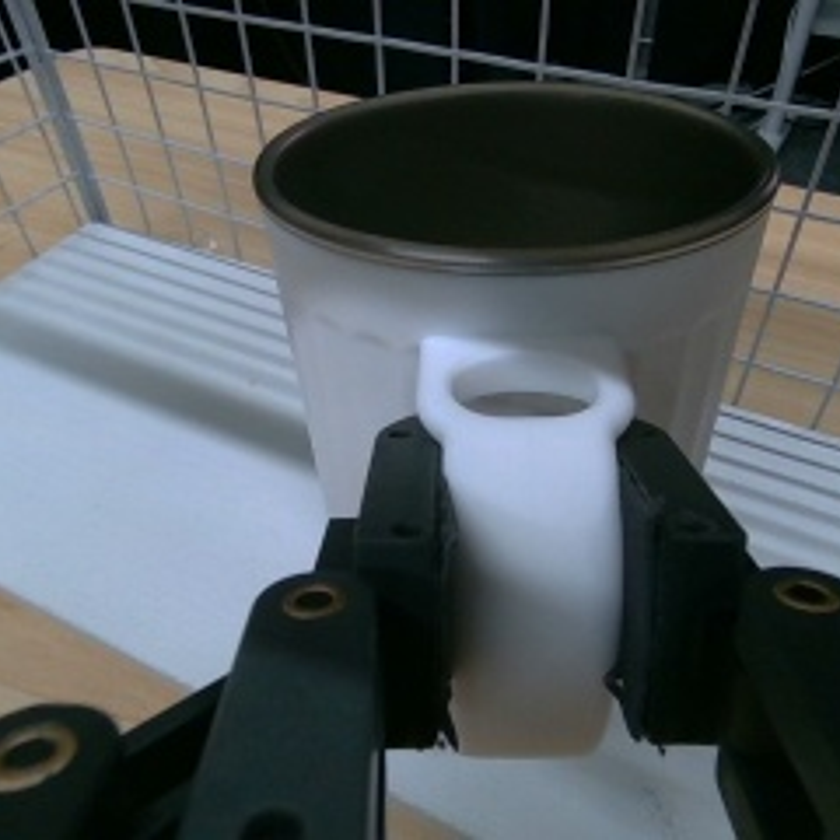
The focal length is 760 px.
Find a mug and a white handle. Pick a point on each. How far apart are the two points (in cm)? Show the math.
Mug: at (540, 271), depth: about 8.5 cm
White handle: at (523, 708), depth: about 8.1 cm
Difference across the image: about 4.8 cm
Depth difference = 8.5 - 8.1 = 0.4 cm
Total distance = sqrt(difference across the image^2 + depth difference^2) = sqrt(4.8^2 + 0.4^2) = 4.8 cm
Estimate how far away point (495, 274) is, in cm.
8.6
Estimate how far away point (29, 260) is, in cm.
33.9
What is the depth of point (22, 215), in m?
0.368
